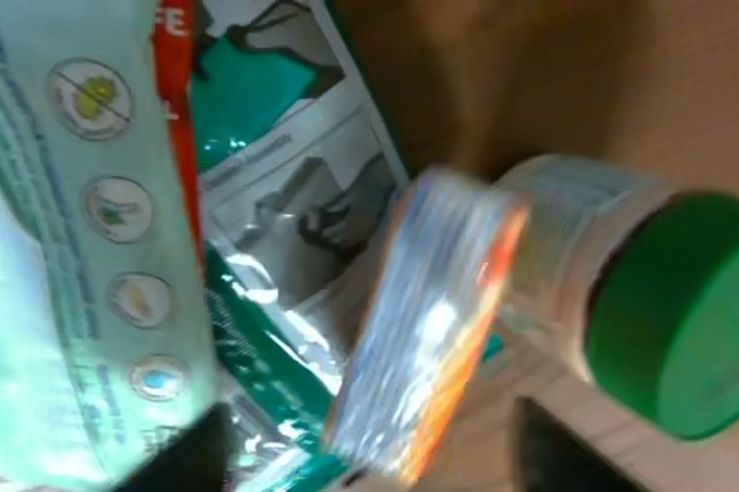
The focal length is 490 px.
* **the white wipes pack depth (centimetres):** 9.0
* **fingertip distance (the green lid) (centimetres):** 8.4
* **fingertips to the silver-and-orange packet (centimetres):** 3.3
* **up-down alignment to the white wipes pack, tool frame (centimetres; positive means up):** 3.5
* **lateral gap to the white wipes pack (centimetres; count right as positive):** -6.3
